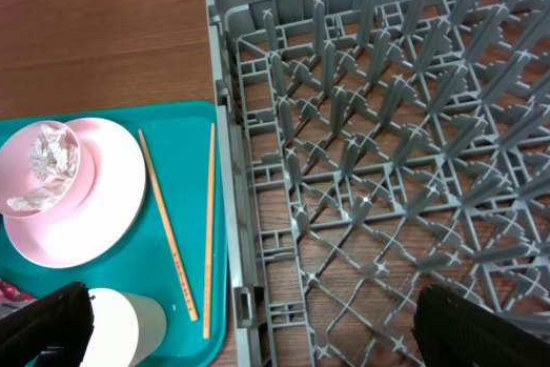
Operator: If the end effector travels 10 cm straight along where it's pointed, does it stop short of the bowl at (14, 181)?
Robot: Yes
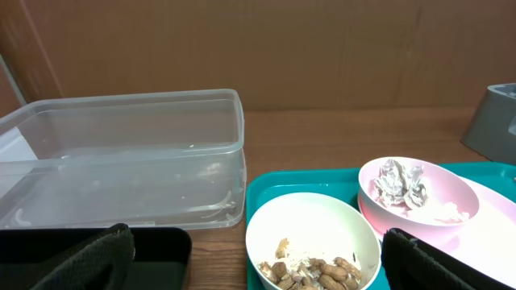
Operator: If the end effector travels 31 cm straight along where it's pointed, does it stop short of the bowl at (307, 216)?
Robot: No
